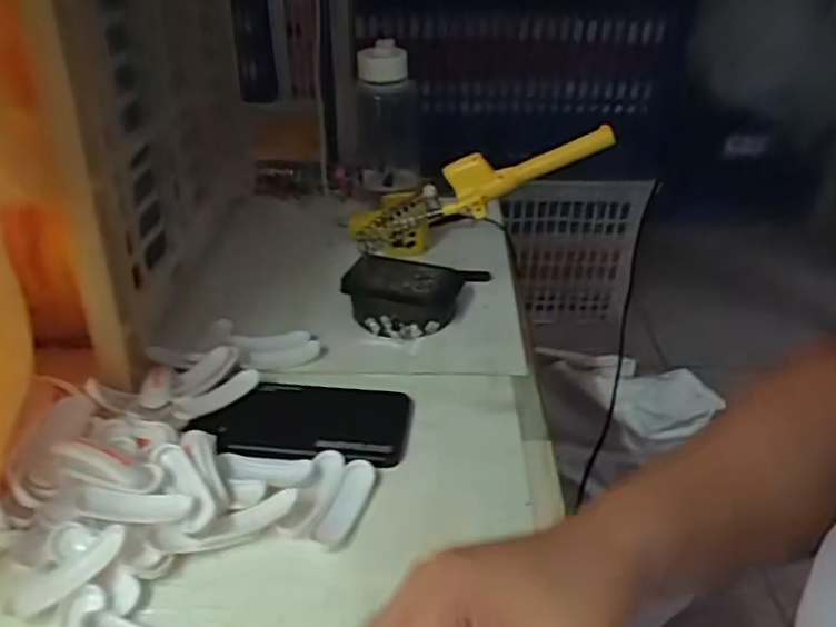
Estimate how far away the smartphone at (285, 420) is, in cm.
51.1
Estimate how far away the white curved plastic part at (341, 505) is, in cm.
44.6
